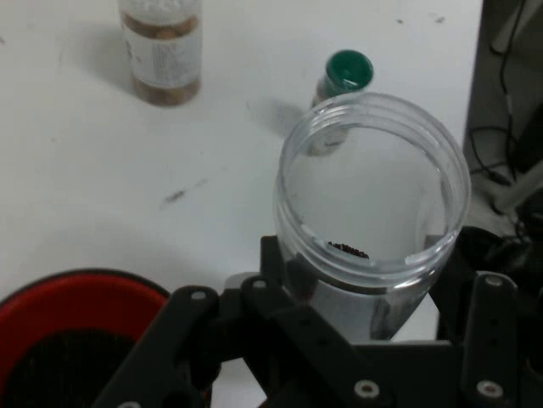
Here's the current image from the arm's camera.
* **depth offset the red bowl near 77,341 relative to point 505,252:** -47 cm.
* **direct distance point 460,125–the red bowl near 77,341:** 39 cm.
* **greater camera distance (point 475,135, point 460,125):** Point 475,135.
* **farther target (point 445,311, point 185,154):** Point 185,154.
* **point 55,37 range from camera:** 49 cm.
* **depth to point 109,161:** 44 cm.
